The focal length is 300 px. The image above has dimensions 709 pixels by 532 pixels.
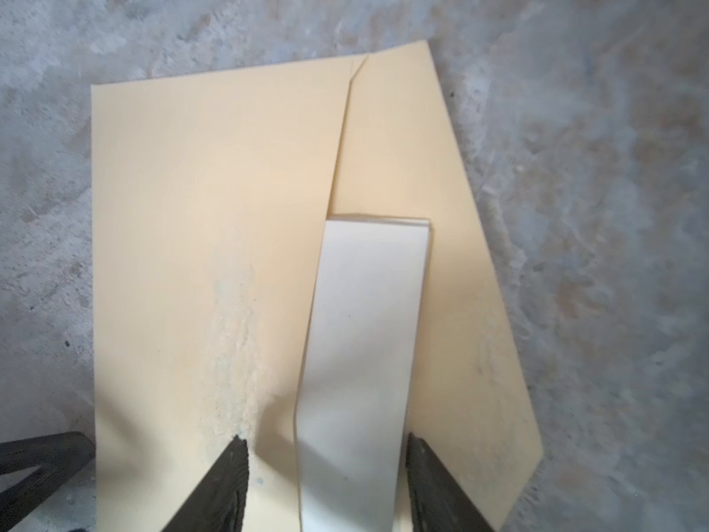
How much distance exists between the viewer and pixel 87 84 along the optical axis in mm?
116

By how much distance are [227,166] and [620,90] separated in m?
0.117

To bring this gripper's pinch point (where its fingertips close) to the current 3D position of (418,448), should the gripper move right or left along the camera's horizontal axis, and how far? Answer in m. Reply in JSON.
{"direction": "right", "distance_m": 0.028}

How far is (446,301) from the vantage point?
9.4 cm

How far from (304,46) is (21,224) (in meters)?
0.143

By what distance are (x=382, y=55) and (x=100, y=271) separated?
0.430ft

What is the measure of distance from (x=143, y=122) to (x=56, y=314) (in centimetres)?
8.8

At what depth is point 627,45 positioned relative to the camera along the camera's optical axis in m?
0.090

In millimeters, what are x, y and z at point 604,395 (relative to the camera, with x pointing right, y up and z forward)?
(70, -35, 90)

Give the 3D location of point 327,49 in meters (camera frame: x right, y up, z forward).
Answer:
(-0.009, 0.065, 0.101)

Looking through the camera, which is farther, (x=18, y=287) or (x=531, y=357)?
(x=18, y=287)

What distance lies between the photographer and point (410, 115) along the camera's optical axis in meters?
0.097

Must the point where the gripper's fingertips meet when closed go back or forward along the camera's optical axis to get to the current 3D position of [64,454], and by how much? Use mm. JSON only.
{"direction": "forward", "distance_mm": 18}

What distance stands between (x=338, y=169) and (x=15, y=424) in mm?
188

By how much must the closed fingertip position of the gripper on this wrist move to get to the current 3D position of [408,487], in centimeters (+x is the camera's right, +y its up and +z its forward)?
(2.7, -0.8, 0.1)

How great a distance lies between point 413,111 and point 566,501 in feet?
0.388

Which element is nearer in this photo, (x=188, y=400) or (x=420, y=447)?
(x=420, y=447)

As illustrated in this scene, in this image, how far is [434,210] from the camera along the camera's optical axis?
0.095 meters

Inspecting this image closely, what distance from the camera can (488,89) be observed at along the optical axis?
0.095m

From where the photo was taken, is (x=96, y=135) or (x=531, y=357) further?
(x=96, y=135)

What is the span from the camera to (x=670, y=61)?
0.292 ft

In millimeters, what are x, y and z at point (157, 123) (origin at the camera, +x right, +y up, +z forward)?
(-75, 51, 110)

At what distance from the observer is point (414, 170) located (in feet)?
0.315

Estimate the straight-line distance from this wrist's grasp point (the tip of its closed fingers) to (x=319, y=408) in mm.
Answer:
14

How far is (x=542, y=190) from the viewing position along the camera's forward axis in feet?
0.304
